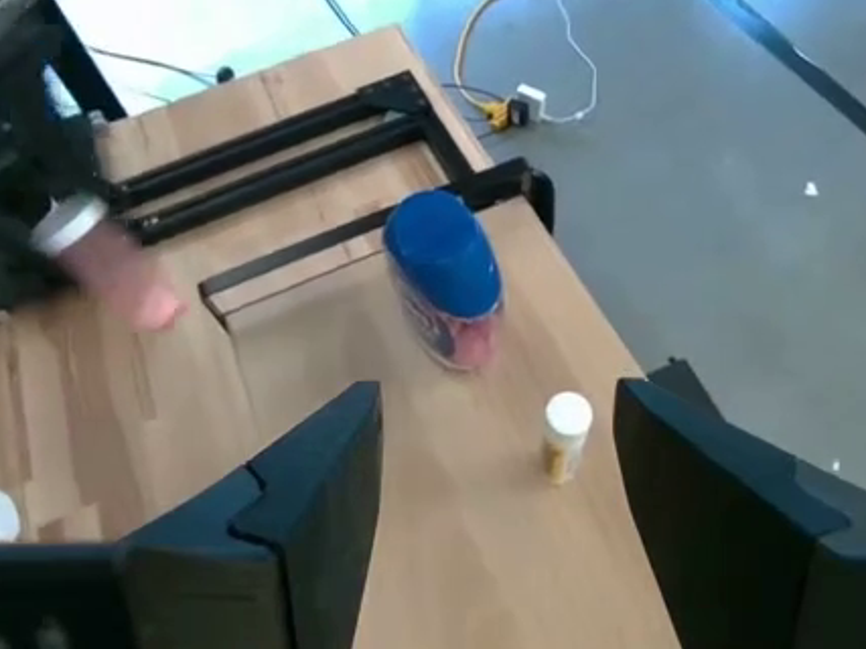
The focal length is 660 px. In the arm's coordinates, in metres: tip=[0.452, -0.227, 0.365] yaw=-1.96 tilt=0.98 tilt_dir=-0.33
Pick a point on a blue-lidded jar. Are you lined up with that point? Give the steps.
Blue-lidded jar: at (445, 270)
Going straight down, the gripper lands at: (514, 618)
Offset right in the image ≈ -0.024 m
Offset up in the image ≈ 0.123 m
Image right, in the arm's axes = (cos(yaw), sin(yaw)) = (cos(-1.96), sin(-1.96)) = (-0.379, -0.925)
Image up, in the arm's axes = (-sin(yaw), cos(yaw)) = (0.925, -0.379)
Move = offset right × image right + offset up × image up = -0.024 × (-0.379, -0.925) + 0.123 × (0.925, -0.379) = (0.123, -0.024) m
Target = tip + move = (0.452, -0.227) + (0.123, -0.024) = (0.575, -0.251) m
Distance to move = √(0.123² + (-0.024)²) = 0.125 m
Lined up (within 0.02 m)? 0.125 ≥ 0.02, so no
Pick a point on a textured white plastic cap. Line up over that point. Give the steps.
Textured white plastic cap: at (566, 406)
Going straight down, the gripper lands at: (514, 618)
Offset right in the image ≈ 0.024 m
Offset up in the image ≈ 0.065 m
Image right, in the arm's axes = (cos(yaw), sin(yaw)) = (cos(-1.96), sin(-1.96)) = (-0.379, -0.925)
Image up, in the arm's axes = (-sin(yaw), cos(yaw)) = (0.925, -0.379)
Move = offset right × image right + offset up × image up = 0.024 × (-0.379, -0.925) + 0.065 × (0.925, -0.379) = (0.051, -0.047) m
Target = tip + move = (0.452, -0.227) + (0.051, -0.047) = (0.503, -0.274) m
Distance to move = √(0.051² + (-0.047)²) = 0.069 m
Already lined up (within 0.02 m)? 0.069 ≥ 0.02, so no
